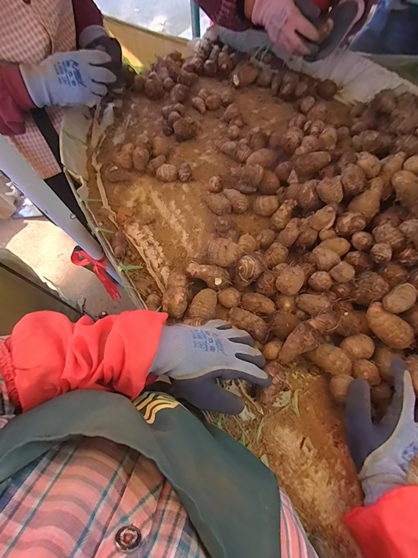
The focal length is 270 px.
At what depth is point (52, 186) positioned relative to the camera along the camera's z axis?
64.9 cm

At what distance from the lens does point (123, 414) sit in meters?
0.213

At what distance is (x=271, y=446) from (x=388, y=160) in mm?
496

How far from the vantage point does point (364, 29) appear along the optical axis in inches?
50.74

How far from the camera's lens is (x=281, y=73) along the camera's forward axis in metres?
0.763

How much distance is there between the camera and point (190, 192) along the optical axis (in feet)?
1.955

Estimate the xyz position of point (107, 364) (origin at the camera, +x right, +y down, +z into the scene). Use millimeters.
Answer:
(-103, 87, 279)

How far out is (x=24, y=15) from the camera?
484mm

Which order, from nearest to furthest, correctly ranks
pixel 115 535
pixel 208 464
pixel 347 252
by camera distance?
pixel 115 535 < pixel 208 464 < pixel 347 252

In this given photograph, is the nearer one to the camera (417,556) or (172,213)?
(417,556)

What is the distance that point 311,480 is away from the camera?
36.8 cm

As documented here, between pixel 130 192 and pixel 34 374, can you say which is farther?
pixel 130 192

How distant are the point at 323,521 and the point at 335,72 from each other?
3.218ft

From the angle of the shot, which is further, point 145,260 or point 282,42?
point 282,42

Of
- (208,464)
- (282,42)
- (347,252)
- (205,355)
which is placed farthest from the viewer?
(282,42)

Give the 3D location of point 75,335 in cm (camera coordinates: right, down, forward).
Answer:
(-13.5, 5.7, 27.8)

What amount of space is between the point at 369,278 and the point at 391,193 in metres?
0.165

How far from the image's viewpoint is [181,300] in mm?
428

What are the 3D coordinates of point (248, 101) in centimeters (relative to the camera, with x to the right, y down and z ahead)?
(10.8, -48.2, 74.9)

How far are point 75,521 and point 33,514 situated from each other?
2.5 centimetres

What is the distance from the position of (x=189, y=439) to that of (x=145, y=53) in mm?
1220

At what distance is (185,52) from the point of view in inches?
34.81
